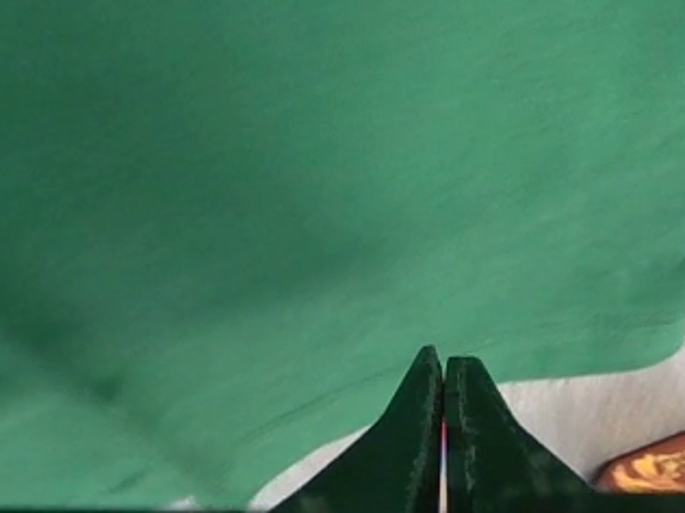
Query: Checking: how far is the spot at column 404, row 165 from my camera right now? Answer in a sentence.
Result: I'd say 5.1 inches.
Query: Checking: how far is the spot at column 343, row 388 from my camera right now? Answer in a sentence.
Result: I'd say 7.4 inches.
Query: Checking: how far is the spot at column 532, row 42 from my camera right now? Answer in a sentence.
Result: I'd say 4.6 inches.
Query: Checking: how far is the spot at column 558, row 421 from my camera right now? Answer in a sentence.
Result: I'd say 11.8 inches.
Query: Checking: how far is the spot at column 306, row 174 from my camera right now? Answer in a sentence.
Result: I'd say 4.9 inches.
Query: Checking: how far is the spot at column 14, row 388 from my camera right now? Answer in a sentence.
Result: I'd say 5.6 inches.
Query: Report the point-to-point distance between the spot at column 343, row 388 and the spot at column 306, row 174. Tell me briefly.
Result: ~3.0 inches
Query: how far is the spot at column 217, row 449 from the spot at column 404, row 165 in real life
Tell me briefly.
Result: Around 3.5 inches, point to point.
